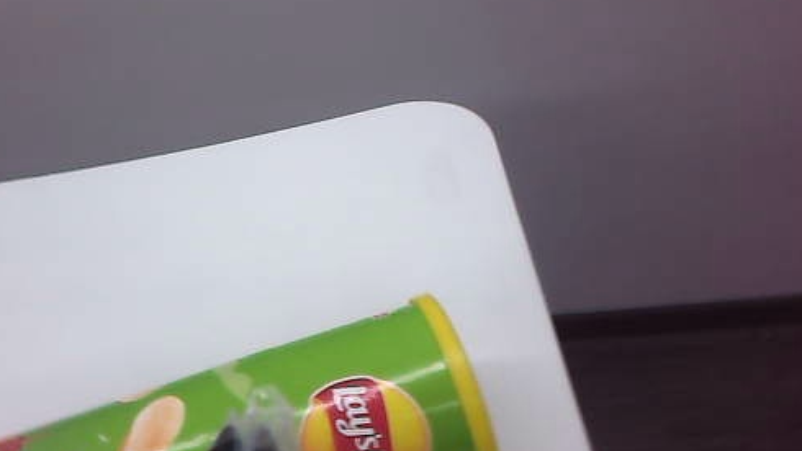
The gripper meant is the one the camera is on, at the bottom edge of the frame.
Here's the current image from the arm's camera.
The yellow lid sits on which side of the fingers, left or right?
right
How much reach is still needed along the approach axis to get level with the yellow lid?
approximately 11.9 centimetres
